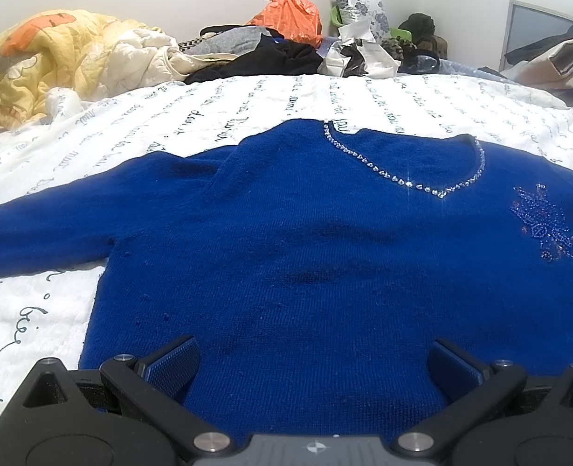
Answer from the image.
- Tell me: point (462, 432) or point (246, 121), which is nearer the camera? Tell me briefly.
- Depth-wise, of point (462, 432) and point (246, 121), the nearer is point (462, 432).
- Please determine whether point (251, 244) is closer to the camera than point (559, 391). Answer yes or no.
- No
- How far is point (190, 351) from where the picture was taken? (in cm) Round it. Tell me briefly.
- Point (190, 351) has a depth from the camera of 13 cm.
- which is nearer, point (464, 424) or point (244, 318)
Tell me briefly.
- In the depth comparison of point (464, 424) and point (244, 318), the closer one is point (464, 424).
